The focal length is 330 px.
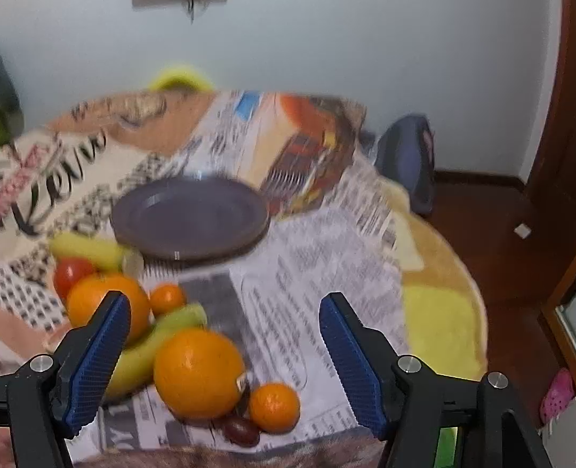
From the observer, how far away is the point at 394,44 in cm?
128.4

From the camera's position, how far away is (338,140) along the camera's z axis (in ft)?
1.954

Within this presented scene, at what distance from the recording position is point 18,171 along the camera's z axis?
1.367 ft

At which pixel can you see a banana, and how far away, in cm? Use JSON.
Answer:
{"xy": [153, 346], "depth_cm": 22.2}

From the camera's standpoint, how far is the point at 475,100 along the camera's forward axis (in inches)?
58.23

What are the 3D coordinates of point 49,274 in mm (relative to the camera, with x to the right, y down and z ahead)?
(-256, 49, 290)

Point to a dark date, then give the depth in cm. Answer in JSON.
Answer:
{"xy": [242, 431], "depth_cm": 20.2}

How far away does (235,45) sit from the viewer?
1.233m

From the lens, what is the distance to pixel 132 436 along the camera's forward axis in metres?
0.182

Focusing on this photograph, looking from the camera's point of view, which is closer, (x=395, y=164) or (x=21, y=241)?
(x=21, y=241)

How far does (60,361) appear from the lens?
0.066m

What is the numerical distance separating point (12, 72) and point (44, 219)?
1.481 metres

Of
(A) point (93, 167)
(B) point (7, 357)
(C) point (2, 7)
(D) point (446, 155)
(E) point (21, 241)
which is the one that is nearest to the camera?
(B) point (7, 357)

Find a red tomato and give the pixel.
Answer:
(73,274)

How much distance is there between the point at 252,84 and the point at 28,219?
3.972ft

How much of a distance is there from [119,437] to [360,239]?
32.3 centimetres

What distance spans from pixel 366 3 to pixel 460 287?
52.09 inches

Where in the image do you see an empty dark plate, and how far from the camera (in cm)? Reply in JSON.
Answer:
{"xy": [189, 217], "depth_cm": 40.1}

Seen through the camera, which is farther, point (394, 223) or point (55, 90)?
point (55, 90)

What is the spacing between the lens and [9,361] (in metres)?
0.182

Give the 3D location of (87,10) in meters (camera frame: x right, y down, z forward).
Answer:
(-0.834, -0.998, 1.003)
